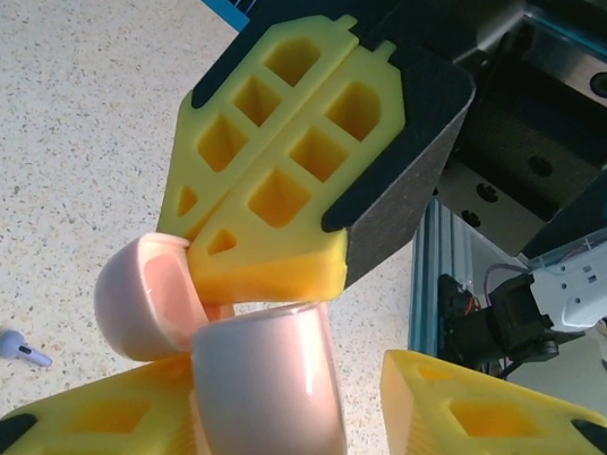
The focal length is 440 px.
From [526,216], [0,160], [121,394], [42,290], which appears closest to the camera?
[121,394]

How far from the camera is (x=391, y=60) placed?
0.09 meters

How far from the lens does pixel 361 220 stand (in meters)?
0.08

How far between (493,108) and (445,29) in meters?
0.03

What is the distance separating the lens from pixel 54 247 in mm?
322

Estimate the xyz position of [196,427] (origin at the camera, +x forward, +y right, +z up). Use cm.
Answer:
(7.1, -1.7, -3.2)

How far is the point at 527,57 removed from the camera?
0.10 meters

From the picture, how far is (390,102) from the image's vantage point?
0.273ft

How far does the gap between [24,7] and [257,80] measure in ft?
1.42

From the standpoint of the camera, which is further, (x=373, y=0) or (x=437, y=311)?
(x=437, y=311)

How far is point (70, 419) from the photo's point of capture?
0.06 metres

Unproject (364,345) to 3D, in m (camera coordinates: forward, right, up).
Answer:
(0.481, 0.065, -0.127)

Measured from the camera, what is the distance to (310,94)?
8.9cm

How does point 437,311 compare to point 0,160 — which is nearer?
point 0,160

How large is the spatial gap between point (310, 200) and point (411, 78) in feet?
0.10

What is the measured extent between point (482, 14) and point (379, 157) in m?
0.04

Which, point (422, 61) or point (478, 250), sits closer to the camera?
point (422, 61)

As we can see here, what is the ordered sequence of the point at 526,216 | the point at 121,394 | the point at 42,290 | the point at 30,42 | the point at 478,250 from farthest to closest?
the point at 478,250 → the point at 30,42 → the point at 42,290 → the point at 526,216 → the point at 121,394

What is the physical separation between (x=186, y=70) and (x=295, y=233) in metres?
0.48

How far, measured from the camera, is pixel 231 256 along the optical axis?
8.7cm

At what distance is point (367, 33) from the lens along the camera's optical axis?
8.8cm

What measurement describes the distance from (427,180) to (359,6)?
1.57 inches

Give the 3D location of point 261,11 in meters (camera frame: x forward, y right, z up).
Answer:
(0.097, -0.010, 0.049)
